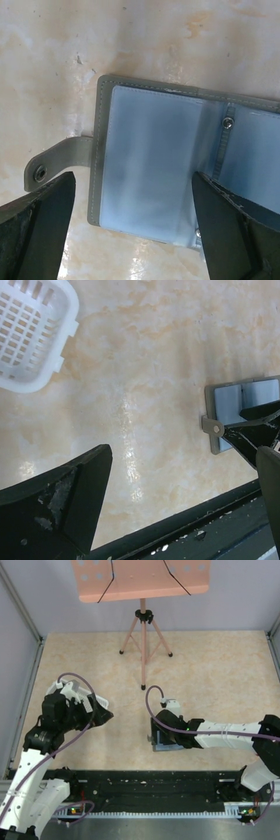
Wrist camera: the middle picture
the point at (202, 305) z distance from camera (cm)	34.7
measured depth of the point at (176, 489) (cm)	34.7
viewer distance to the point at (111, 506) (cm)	30.6
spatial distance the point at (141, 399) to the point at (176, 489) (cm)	13.4
